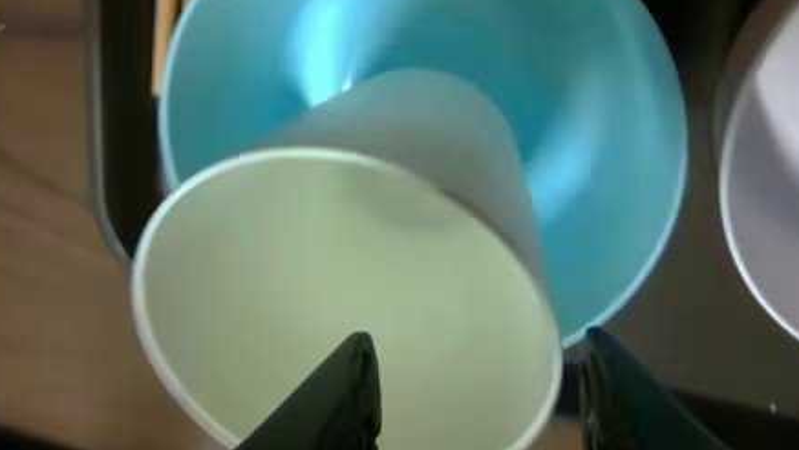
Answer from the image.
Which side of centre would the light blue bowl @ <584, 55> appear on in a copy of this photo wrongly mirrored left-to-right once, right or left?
Left.

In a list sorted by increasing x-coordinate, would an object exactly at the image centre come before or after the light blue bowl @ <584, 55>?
Before.

